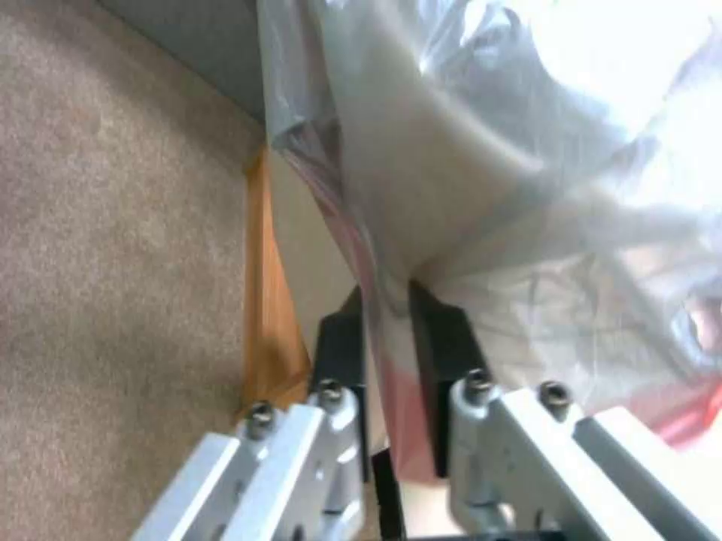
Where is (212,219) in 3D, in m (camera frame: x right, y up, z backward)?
(-0.271, 0.072, -0.657)

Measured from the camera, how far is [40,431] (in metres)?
0.392

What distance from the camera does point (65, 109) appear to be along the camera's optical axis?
20.89 inches

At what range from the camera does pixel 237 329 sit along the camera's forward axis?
2.030 feet

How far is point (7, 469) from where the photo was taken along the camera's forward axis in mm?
364

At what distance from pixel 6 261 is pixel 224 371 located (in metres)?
0.281

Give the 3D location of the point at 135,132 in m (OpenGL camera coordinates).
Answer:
(-0.379, 0.176, -0.603)

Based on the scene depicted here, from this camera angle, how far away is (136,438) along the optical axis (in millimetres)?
454

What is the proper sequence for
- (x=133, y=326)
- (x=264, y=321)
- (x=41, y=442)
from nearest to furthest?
(x=41, y=442), (x=133, y=326), (x=264, y=321)

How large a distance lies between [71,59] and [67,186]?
0.180 metres

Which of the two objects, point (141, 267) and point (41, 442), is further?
point (141, 267)

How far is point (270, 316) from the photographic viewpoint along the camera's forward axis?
0.623 metres

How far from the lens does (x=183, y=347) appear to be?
54.0cm

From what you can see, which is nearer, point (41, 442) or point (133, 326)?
point (41, 442)

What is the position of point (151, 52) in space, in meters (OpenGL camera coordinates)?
(-0.401, 0.313, -0.684)

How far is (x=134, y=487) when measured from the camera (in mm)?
434

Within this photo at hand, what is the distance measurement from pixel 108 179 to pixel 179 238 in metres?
0.116

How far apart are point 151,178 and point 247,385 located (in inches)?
11.82

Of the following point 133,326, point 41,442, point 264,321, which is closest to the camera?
point 41,442

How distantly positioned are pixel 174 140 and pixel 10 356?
365mm

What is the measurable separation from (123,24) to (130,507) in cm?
62.7

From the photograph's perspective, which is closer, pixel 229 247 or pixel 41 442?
pixel 41 442

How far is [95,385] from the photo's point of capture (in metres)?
0.442
